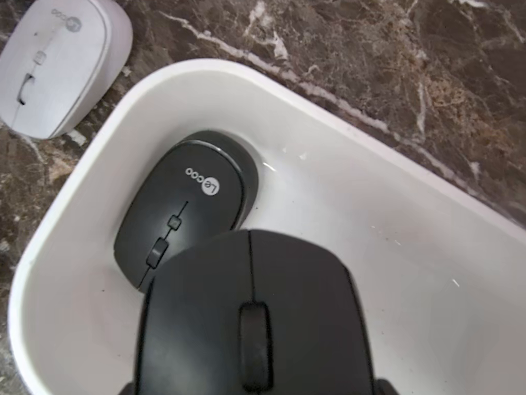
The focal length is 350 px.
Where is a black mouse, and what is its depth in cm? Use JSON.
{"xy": [254, 324], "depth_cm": 7.5}
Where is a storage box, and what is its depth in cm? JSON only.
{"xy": [377, 216], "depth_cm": 20.9}
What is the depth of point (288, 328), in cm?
7.7
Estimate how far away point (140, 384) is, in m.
0.075
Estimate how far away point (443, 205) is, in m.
0.168
